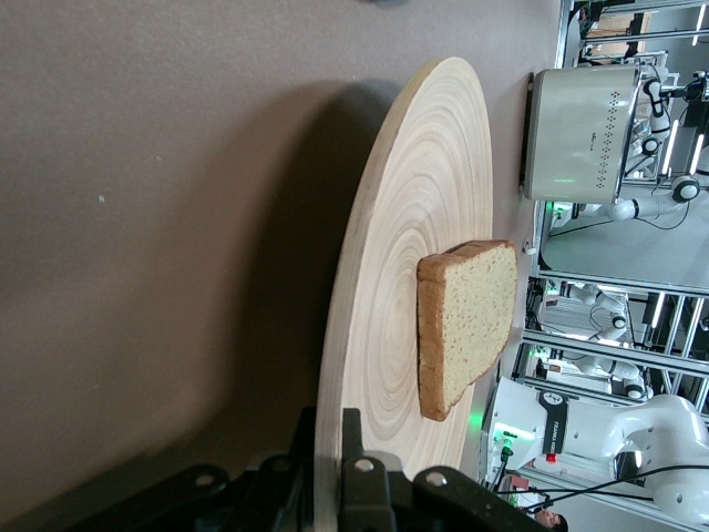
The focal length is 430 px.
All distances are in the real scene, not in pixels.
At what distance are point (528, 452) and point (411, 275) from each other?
2.518ft

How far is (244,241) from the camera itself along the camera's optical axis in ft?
0.477

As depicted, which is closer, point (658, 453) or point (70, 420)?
point (70, 420)

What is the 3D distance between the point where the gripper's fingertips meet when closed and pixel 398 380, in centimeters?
11.1

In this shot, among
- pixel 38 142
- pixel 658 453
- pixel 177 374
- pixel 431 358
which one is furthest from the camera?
pixel 658 453

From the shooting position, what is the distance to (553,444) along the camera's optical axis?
84.1 centimetres

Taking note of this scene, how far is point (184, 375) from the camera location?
130mm

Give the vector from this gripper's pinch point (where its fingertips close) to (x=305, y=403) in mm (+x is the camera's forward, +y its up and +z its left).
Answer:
(29, 2, 13)

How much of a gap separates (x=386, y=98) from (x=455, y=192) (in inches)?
3.64

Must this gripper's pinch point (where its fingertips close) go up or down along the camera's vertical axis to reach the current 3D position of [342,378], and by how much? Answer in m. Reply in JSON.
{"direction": "up", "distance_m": 0.030}

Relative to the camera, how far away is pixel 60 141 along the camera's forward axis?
0.295 feet

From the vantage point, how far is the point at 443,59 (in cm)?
19.5

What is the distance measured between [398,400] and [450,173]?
14.9 cm

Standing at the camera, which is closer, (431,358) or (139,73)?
(139,73)

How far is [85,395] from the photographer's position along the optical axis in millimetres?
102

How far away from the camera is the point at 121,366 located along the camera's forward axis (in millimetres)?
110

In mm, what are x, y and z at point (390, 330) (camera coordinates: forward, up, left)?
(250, -35, -19)

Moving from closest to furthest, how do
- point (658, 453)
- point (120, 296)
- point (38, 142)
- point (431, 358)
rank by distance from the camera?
point (38, 142) < point (120, 296) < point (431, 358) < point (658, 453)

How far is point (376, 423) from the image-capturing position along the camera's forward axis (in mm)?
243

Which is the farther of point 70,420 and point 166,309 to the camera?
point 166,309

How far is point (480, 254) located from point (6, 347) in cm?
26.8

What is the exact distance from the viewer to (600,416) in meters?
0.823

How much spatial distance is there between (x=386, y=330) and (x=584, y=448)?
77.7 cm

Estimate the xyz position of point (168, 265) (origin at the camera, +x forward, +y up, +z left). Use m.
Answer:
(0.119, 0.002, 0.053)

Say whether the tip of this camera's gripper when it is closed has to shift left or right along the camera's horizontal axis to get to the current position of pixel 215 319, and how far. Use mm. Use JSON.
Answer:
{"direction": "left", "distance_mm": 36}

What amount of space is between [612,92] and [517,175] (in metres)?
0.201

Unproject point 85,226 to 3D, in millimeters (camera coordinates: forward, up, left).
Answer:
(97, 10, 62)
